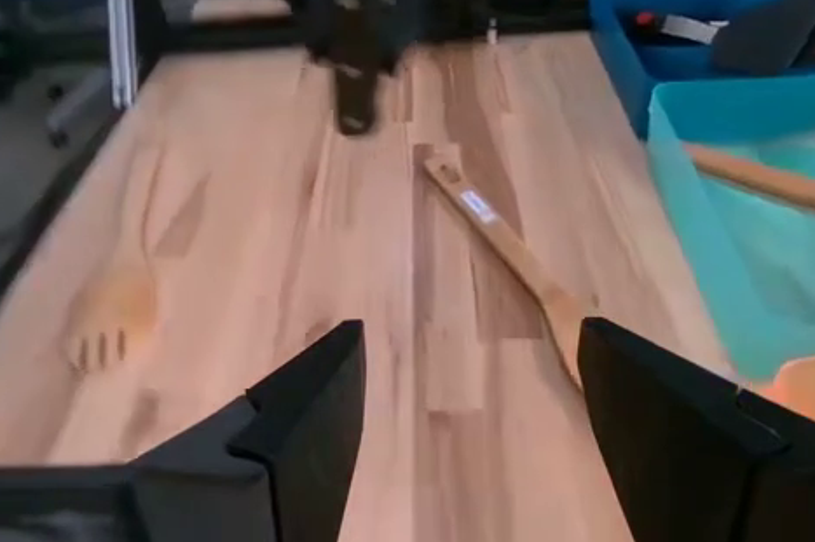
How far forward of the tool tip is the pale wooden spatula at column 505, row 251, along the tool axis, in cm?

30 cm

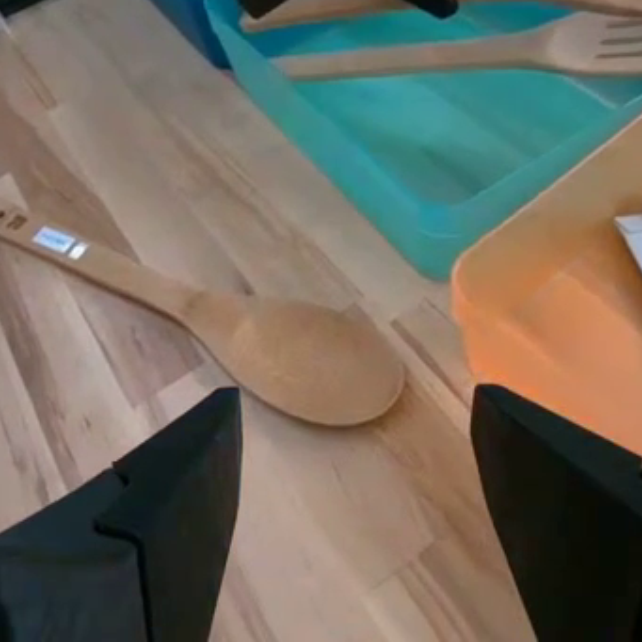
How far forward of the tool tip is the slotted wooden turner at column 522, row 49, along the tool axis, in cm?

25 cm

